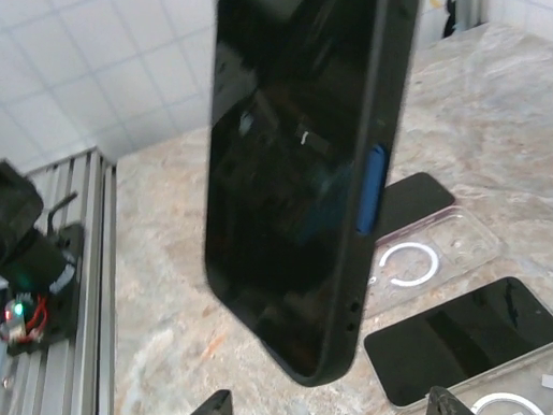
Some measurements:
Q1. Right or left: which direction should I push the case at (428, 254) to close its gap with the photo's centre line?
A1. left

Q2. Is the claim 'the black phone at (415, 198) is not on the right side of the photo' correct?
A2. no

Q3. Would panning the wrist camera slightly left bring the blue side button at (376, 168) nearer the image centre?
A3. no

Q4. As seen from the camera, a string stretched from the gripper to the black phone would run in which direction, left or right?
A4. right

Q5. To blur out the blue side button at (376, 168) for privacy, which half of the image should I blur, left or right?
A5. right

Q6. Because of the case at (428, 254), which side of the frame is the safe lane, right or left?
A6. left

